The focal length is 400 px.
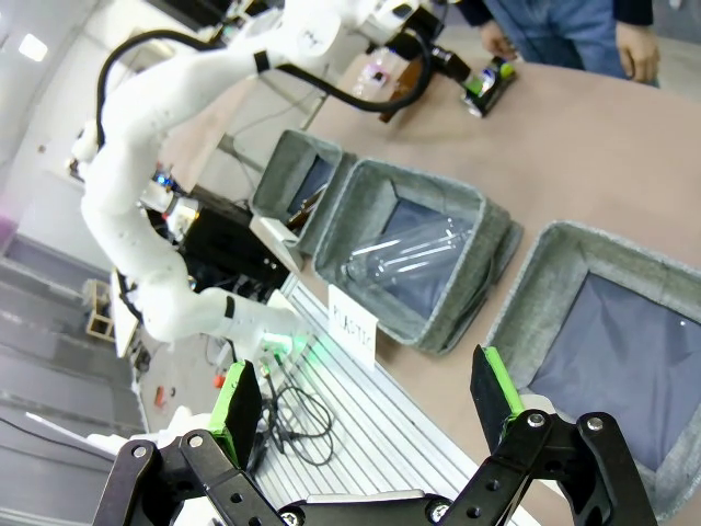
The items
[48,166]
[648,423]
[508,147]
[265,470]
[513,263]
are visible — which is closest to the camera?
[648,423]

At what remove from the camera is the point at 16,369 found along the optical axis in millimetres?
2843

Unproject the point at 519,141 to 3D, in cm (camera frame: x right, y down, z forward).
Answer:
(27.2, -20.9, 58.4)

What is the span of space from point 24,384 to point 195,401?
1.988m

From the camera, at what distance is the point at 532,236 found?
1.709 ft

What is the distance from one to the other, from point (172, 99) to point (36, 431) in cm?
362.5

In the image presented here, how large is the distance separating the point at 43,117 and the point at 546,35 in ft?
18.695

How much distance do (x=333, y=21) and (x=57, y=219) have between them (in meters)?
5.781

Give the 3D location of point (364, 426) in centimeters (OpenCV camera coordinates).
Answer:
(2.7, 31.5, 77.5)

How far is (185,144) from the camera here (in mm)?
2139

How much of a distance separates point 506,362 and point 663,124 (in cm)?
40.4

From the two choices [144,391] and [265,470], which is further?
[144,391]

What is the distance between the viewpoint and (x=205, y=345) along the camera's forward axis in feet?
9.347

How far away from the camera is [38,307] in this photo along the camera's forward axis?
3669mm

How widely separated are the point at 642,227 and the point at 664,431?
0.816 ft

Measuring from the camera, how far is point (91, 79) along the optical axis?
13.394 ft

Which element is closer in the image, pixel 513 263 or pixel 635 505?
pixel 635 505

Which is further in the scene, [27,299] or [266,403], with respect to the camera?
[27,299]

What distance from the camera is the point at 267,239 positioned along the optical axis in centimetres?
97.2

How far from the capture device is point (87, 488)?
2490 mm

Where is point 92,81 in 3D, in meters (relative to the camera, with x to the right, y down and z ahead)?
(-3.435, -2.527, 4.106)

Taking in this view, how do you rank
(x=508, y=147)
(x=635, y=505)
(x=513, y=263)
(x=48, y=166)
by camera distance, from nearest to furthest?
(x=635, y=505), (x=513, y=263), (x=508, y=147), (x=48, y=166)

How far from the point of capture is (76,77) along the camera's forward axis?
3928 millimetres
